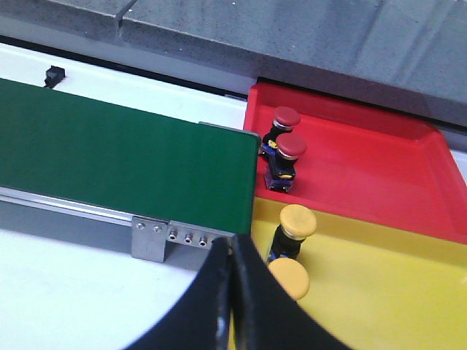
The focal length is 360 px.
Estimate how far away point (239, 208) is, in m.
0.356
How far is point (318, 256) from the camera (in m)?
0.416
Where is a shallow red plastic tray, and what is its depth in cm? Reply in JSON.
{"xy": [375, 165], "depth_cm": 55.3}
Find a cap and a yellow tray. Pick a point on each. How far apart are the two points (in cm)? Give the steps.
Cap: at (289, 273), depth ≈ 31.0 cm
Yellow tray: at (388, 289), depth ≈ 40.1 cm
Gap in the image plane ≈ 13.2 cm
Depth gap = 40.1 - 31.0 = 9.1 cm
Total distance = √(gap in the image plane² + depth gap²) = √(13.2² + 9.1²) = 16.0 cm
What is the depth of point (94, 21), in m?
0.539
